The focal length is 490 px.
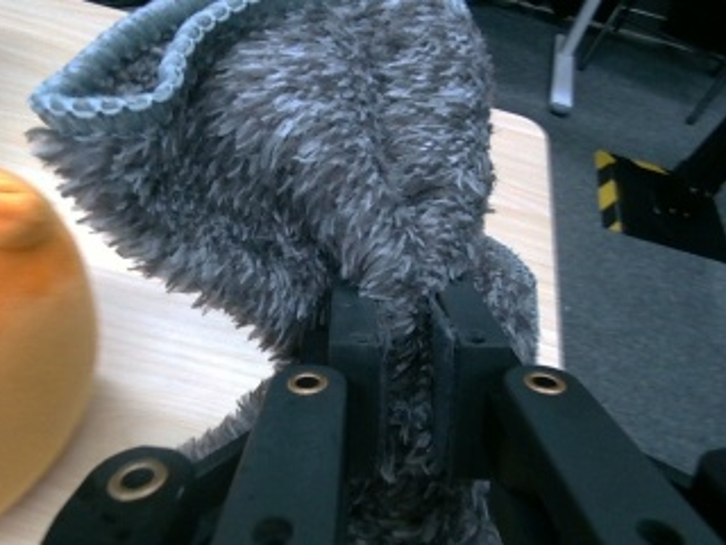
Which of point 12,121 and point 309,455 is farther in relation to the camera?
point 12,121

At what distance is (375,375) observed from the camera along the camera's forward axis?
0.249 ft

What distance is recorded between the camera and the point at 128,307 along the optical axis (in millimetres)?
264

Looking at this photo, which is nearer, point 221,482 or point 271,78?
point 221,482

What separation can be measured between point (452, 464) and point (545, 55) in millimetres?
2117

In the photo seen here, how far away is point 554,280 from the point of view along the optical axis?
330mm

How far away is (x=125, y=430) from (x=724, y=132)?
1.52 metres

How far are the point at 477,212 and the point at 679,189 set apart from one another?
155.7 cm

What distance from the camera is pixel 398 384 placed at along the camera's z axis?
0.09m

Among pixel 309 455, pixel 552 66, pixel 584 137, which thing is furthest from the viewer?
pixel 552 66

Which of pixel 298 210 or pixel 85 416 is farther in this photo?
pixel 85 416

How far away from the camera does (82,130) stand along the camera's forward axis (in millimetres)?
78

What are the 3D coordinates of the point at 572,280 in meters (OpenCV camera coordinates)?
(0.518, 0.020, 1.224)

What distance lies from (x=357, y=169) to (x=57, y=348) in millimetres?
130

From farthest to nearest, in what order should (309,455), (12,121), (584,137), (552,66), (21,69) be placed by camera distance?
(552,66) → (584,137) → (21,69) → (12,121) → (309,455)

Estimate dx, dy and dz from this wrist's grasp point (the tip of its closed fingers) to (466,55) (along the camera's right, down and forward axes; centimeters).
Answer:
(1.8, -5.8, 0.6)

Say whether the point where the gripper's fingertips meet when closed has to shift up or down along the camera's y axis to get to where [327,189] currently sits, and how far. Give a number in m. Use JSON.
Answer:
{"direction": "up", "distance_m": 0.022}

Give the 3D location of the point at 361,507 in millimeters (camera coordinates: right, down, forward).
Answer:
(0, 42, 88)

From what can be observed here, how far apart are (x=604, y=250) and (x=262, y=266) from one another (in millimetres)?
1379

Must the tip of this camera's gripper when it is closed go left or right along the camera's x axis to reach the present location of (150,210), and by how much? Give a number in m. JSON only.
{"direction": "left", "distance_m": 0.045}

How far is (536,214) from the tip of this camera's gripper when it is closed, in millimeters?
286

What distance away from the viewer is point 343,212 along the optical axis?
90 mm

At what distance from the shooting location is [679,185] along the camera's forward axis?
1.38m

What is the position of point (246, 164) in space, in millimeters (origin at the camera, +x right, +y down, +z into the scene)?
(-22, -20, 91)

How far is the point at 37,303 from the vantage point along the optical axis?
15.0 centimetres

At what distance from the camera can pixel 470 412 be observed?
0.08 meters

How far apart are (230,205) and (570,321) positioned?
1.17 metres
